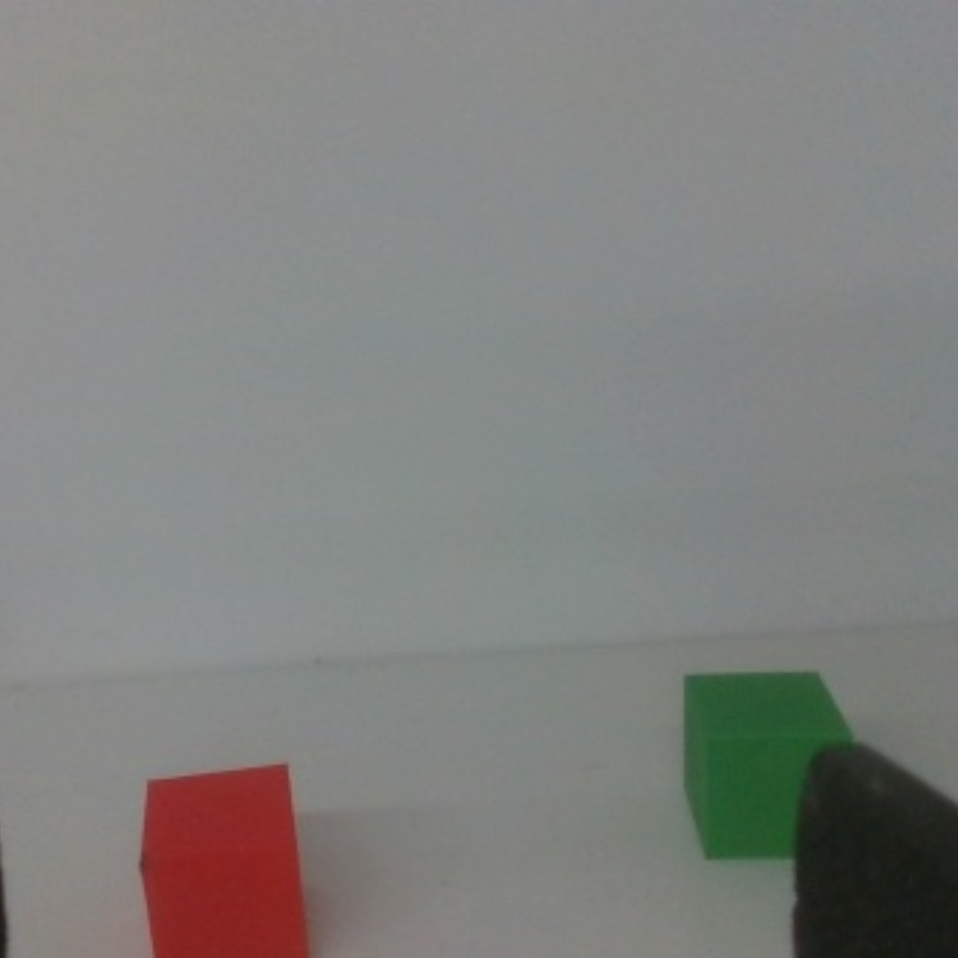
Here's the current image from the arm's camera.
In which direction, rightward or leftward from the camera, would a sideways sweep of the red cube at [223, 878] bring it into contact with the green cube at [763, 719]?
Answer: rightward
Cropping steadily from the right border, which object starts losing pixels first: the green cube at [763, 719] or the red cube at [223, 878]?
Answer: the green cube
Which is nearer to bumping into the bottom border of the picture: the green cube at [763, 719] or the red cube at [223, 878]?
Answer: the red cube
